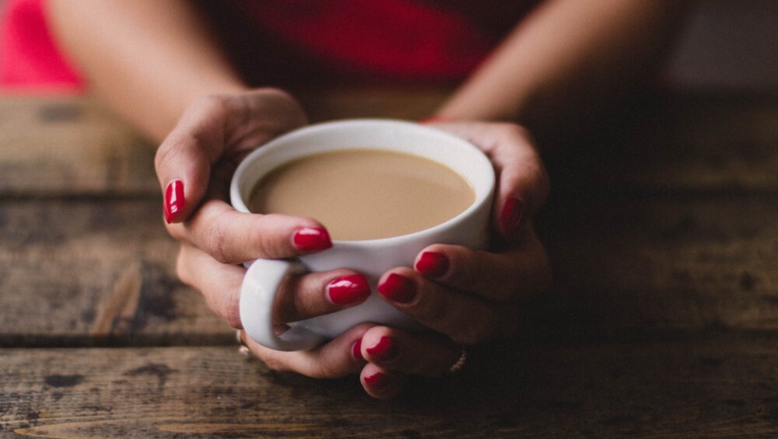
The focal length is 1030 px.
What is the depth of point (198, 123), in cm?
40.5
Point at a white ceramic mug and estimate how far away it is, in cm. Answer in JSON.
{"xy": [360, 249], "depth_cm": 34.6}
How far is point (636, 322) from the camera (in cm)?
42.4
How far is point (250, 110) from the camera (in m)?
0.436
